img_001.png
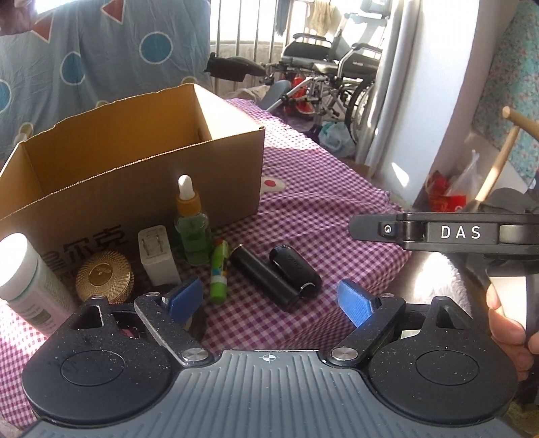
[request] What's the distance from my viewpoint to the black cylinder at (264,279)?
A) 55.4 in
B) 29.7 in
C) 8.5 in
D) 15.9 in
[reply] C) 8.5 in
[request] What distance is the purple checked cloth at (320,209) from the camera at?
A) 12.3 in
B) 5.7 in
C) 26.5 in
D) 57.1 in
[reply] A) 12.3 in
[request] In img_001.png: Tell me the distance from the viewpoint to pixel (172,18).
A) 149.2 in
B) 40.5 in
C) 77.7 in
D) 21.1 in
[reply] B) 40.5 in
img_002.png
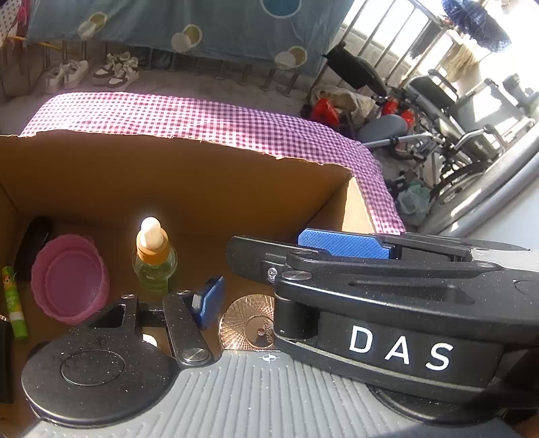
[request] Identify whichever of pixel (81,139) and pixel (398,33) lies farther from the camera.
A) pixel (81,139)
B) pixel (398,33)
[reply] B) pixel (398,33)
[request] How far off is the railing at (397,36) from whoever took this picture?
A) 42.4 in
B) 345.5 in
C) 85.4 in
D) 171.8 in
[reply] A) 42.4 in
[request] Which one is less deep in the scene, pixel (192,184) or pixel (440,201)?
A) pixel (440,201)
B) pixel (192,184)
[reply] B) pixel (192,184)
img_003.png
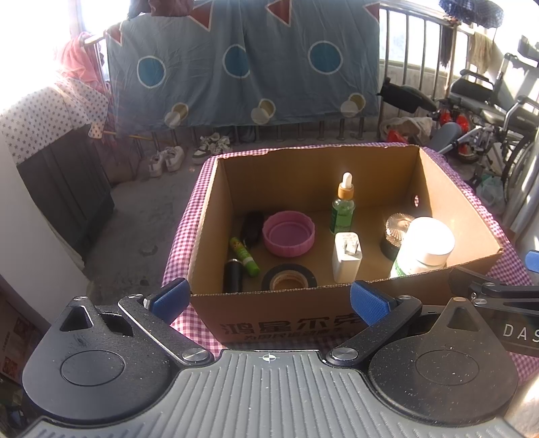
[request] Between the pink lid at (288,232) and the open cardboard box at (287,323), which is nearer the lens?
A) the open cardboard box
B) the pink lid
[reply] A) the open cardboard box
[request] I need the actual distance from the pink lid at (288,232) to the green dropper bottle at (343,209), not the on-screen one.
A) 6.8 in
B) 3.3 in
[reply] B) 3.3 in
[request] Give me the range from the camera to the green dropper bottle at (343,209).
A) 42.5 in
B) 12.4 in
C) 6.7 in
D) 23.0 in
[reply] B) 12.4 in
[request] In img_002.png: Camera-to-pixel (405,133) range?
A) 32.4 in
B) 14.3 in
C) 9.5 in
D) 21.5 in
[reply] A) 32.4 in
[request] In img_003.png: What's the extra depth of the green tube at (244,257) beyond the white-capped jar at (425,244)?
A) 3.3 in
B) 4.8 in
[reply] B) 4.8 in
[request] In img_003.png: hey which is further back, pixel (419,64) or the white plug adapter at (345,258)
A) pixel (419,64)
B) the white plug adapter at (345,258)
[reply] A) pixel (419,64)
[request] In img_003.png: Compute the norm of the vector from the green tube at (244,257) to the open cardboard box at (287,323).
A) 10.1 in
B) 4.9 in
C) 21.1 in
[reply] B) 4.9 in
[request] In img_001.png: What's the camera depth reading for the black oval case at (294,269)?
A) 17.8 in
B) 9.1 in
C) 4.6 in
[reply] B) 9.1 in
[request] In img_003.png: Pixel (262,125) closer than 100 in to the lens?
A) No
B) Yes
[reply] B) Yes
